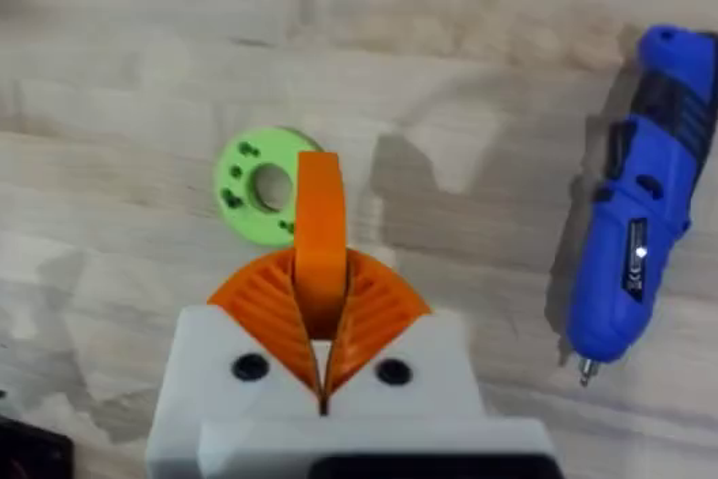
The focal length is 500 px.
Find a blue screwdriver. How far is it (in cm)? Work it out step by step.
Pixel: (660, 140)
Edges: (601, 362), (688, 30)
Span in pixels = √((688 − 601)² + (362 − 30)²) = 343 px
Physical span ≈ 20.3 cm
Depth = focal length × physical span / span in pixels = 500 × 20.3 / 343 = 29.6 cm
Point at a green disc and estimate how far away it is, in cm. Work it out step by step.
Pixel: (264, 147)
Edges: (244, 236), (276, 128)
Span in pixels = √((276 − 244)² + (236 − 128)²) = 113 px
Physical span ≈ 8.6 cm
Depth = focal length × physical span / span in pixels = 500 × 8.6 / 113 = 38.1 cm
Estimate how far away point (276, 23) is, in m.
0.37
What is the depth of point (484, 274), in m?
0.37
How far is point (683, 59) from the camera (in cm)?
28.2
